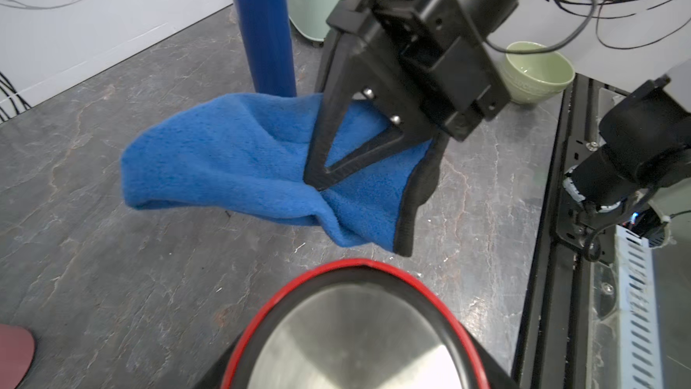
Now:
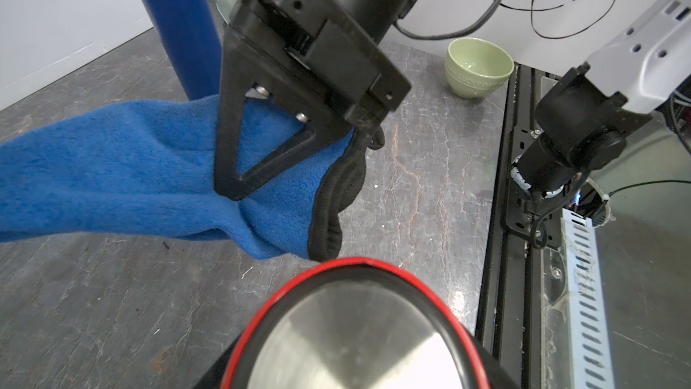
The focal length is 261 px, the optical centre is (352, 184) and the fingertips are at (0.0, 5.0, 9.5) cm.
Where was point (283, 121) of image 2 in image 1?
[373, 121]
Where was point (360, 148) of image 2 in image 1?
[440, 152]
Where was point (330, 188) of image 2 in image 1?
[418, 187]
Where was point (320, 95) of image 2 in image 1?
[417, 101]
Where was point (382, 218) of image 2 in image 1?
[428, 213]
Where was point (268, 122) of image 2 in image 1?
[359, 121]
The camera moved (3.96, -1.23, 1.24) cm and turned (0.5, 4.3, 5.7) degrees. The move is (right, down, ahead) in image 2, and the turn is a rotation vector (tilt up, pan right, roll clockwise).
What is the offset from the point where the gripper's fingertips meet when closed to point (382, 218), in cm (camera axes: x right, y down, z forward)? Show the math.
In image 1: (428, 213)
Lens distortion: small
Without the rotation = (428, 213) rotated by (-0.5, -4.3, -5.7) degrees = (410, 208)
Shift in x = 410 - 382 = 28 px
Pixels from centre = 410 - 352 = 58 px
Depth = (focal length * move right - pixels from centre * move ahead) / shift = (261 * 3.96 - 58 * 1.24) / 28 = (1033.56 - 71.92) / 28 = 961.64 / 28 = 34.3 cm
Right of the camera ≈ 3.9 cm
Down from the camera ≈ 4.1 cm
Offset = (right, down, depth) - fingertips = (3.9, 4.1, 34.3) - (0.0, 5.0, 9.5) = (3.9, -0.9, 24.8) cm
Between the fingers? no
